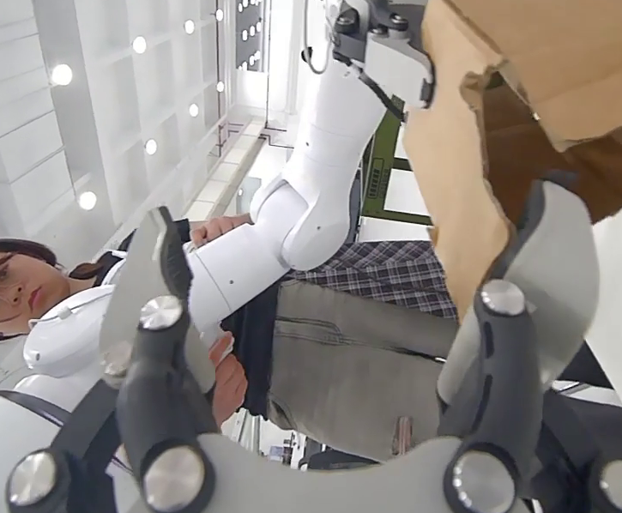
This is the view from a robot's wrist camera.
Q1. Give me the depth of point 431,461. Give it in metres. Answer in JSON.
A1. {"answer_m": 0.064}

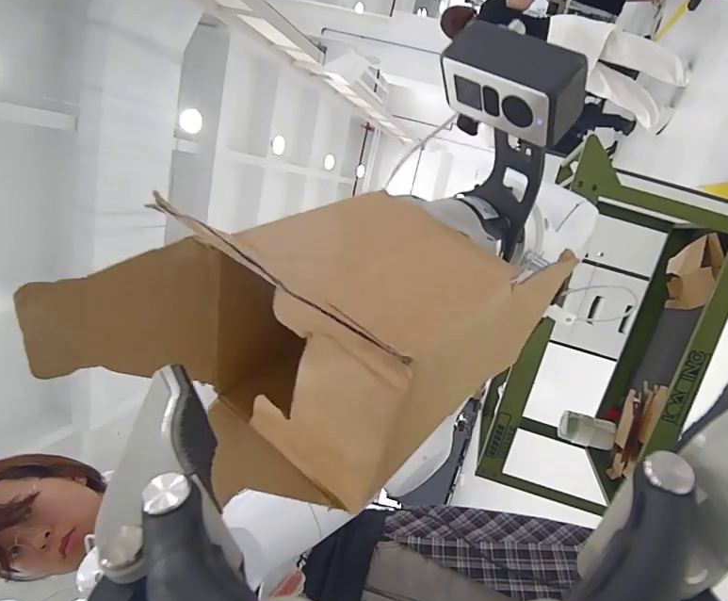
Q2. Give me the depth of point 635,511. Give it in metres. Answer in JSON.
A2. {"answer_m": 0.063}

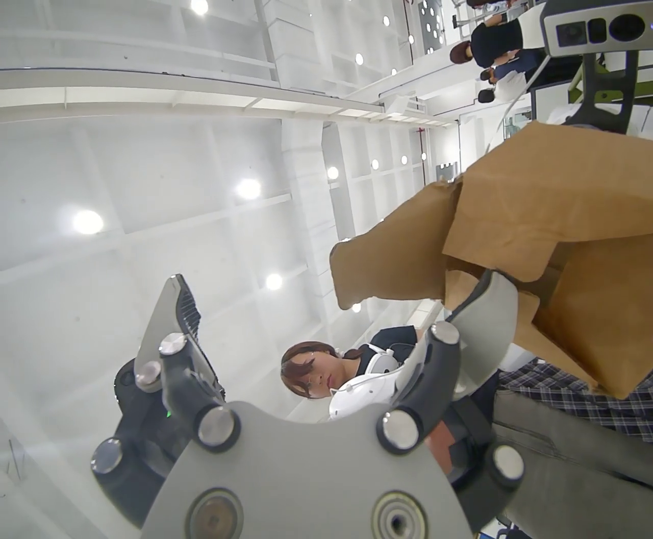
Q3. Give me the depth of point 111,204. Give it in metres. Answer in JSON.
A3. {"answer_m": 2.541}

